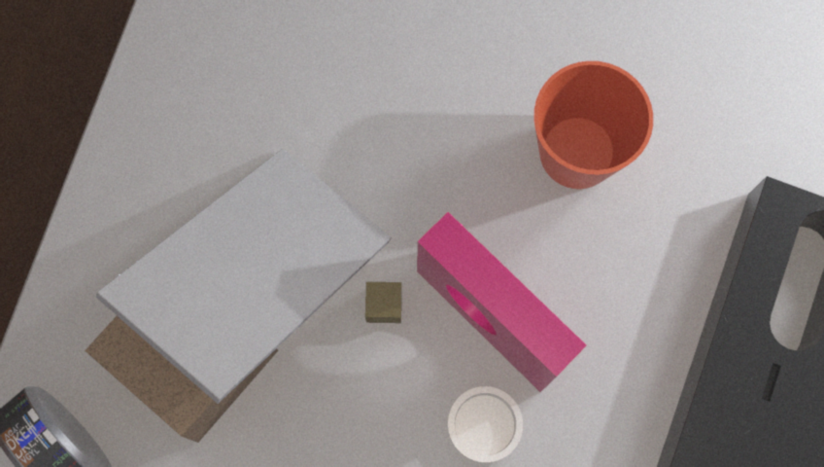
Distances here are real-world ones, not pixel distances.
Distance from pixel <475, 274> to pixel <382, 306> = 0.09 metres
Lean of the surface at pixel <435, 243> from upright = 90 degrees
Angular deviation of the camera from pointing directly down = 14 degrees
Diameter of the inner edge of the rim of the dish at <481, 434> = 0.04 metres
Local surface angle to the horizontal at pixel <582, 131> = 0 degrees
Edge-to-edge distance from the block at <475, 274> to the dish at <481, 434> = 0.02 metres
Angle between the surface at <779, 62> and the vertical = 90 degrees
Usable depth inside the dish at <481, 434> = 0.01 metres
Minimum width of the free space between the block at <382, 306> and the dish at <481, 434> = 0.07 metres
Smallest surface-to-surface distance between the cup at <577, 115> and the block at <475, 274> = 0.08 metres
